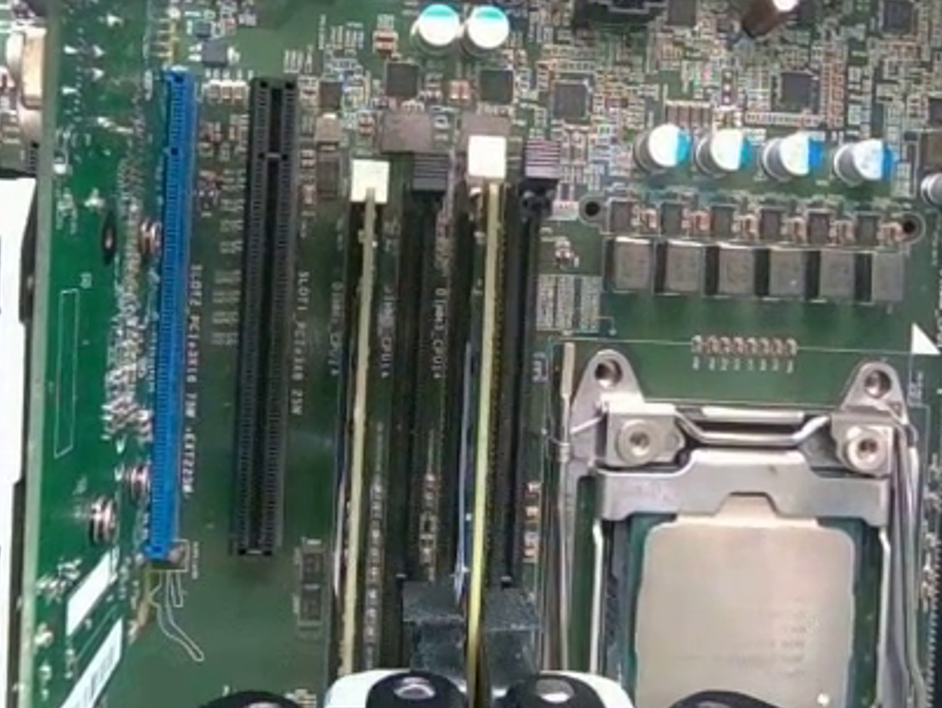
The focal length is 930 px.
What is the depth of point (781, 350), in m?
0.187
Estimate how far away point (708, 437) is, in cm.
18.2
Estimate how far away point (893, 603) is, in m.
0.186
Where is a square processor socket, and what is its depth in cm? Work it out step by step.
Pixel: (743, 596)
Edge pixels: (638, 606), (854, 609)
Size in pixels = √((854 − 638)² + (609 − 606)²) = 216 px
Physical size ≈ 4.4 cm
Depth = focal length × physical size ÷ size in pixels = 930 × 4.4 ÷ 216 = 18.9 cm
